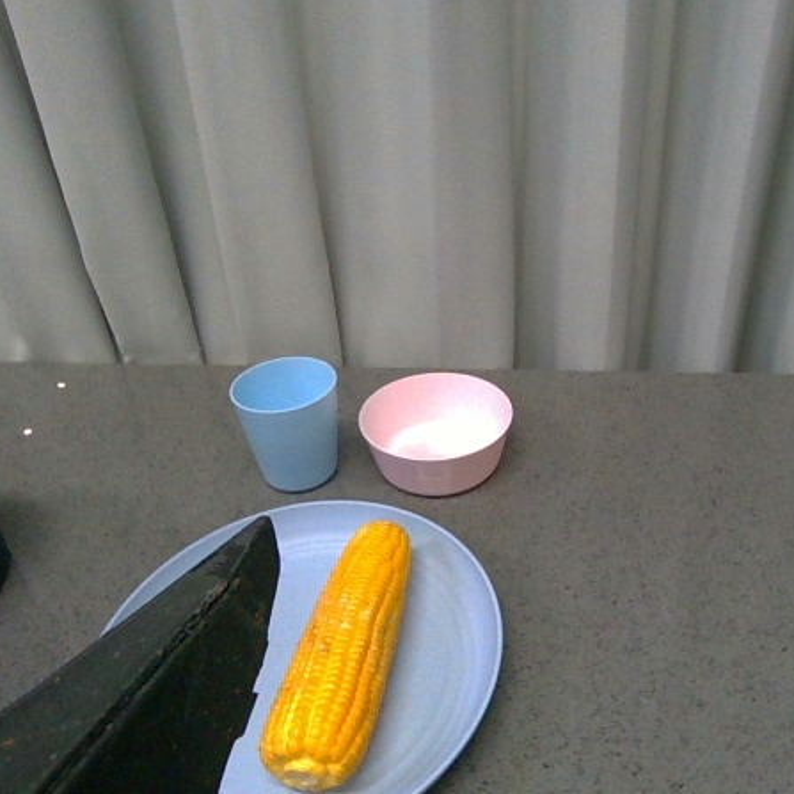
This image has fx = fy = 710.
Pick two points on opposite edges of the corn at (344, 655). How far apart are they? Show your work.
Real size ≈ 4.9 cm
Edge pixels: (300, 637), (387, 673)
Apparent size = √((387 - 300)² + (673 - 637)²) = 94 px
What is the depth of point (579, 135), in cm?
59.9
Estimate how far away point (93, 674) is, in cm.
7.0
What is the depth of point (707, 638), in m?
0.421
